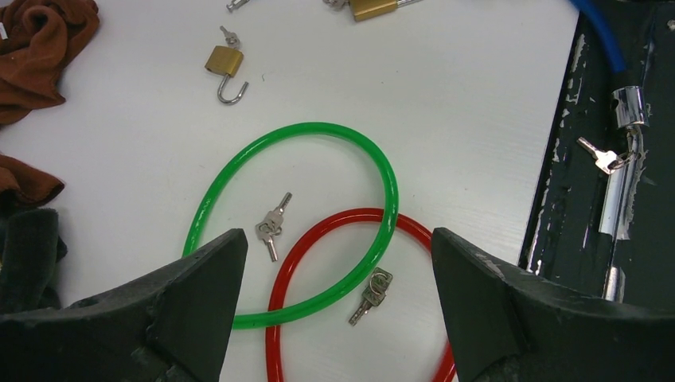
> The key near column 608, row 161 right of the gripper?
Yes
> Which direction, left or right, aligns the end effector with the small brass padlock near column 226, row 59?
Left
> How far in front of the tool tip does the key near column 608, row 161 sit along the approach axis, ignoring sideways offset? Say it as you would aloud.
Thirteen centimetres
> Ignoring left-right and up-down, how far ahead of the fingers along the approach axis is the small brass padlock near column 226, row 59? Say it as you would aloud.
Twenty-nine centimetres
